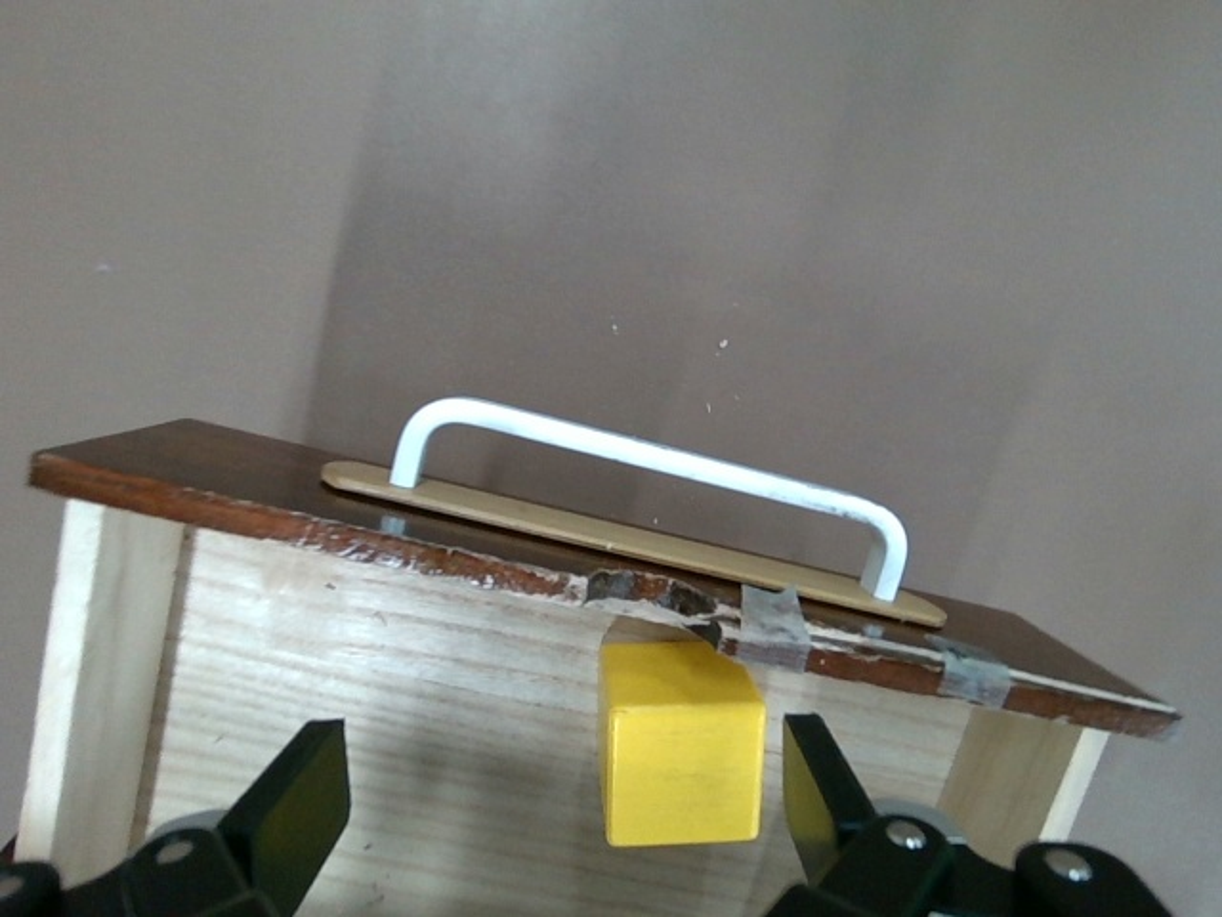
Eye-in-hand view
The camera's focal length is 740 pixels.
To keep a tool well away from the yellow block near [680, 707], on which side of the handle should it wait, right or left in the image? right
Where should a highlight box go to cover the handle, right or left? right
